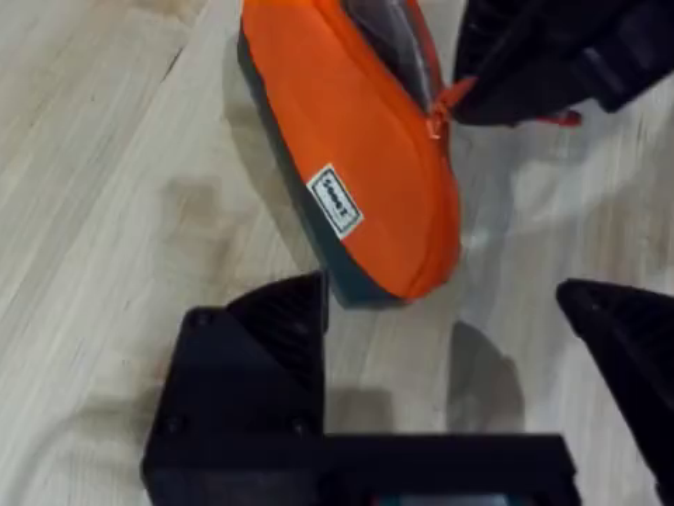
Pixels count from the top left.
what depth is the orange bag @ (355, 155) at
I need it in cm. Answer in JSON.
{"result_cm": 26.2}
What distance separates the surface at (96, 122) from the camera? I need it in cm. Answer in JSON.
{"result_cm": 32.5}
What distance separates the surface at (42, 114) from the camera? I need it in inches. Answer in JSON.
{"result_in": 12.6}
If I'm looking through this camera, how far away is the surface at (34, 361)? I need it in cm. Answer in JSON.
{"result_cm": 27.0}
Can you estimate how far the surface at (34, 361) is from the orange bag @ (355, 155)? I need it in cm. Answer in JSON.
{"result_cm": 20.3}
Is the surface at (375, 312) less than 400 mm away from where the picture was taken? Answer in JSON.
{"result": true}
